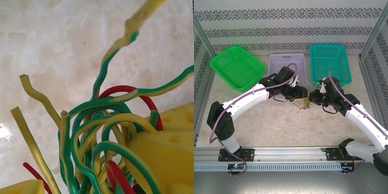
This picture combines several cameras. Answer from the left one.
the surface at column 22, row 171 vs the surface at column 144, row 39, which is further away
Reply in plain English.

From the camera's viewpoint, the farther of the surface at column 22, row 171 and the surface at column 144, row 39 is the surface at column 144, row 39.

So how far away from us is the surface at column 160, row 172 in this picture? No need to be exact. Reply in plain English.

The camera is separated from the surface at column 160, row 172 by 10 centimetres.

i need the depth for the surface at column 109, row 42
No need to be exact. Reply in plain English.

The camera depth at the surface at column 109, row 42 is 37 centimetres.

Is the surface at column 98, row 29 more distant from the camera than 19 centimetres? Write 1 for yes and 0 for no.

1

